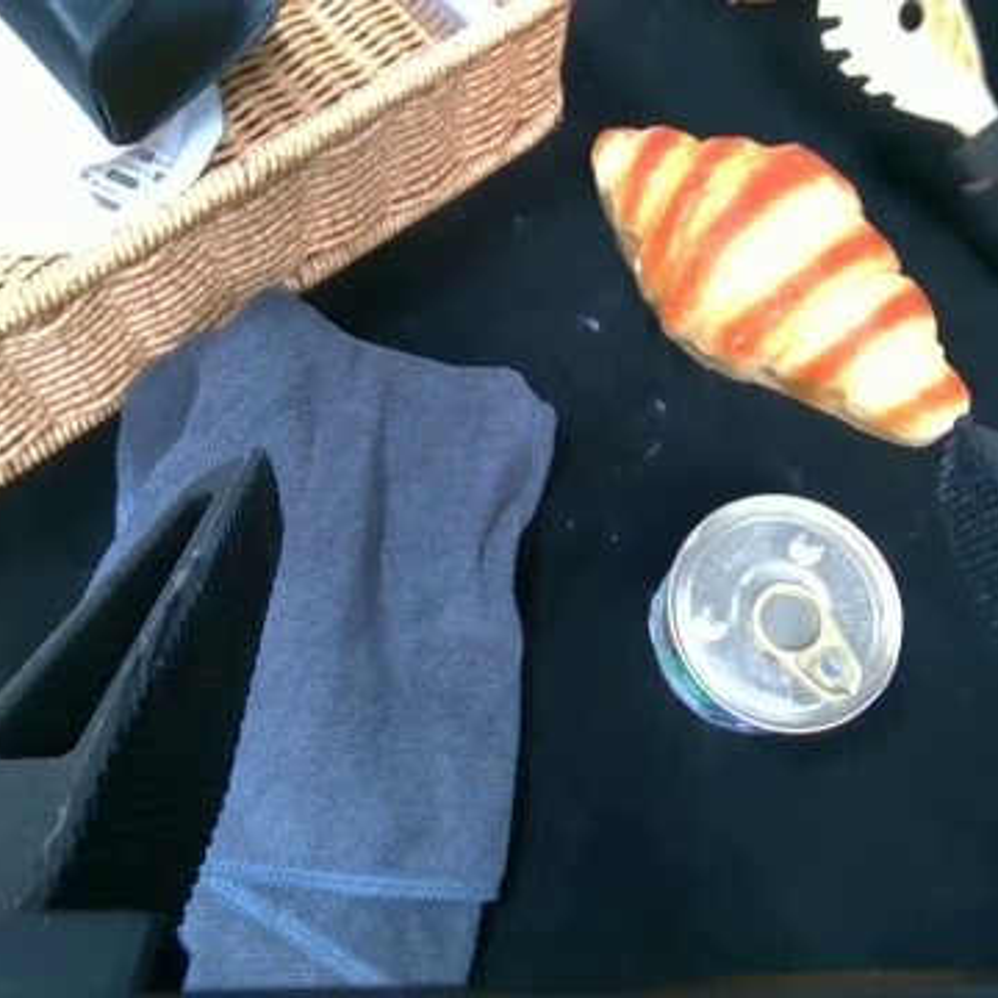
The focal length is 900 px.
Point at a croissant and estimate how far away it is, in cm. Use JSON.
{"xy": [780, 292], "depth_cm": 28.2}
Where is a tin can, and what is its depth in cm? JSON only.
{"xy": [772, 625], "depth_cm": 24.7}
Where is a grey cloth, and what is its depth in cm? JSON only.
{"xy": [347, 882], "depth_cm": 23.6}
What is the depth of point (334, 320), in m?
0.302
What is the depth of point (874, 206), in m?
0.341
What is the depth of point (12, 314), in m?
0.223
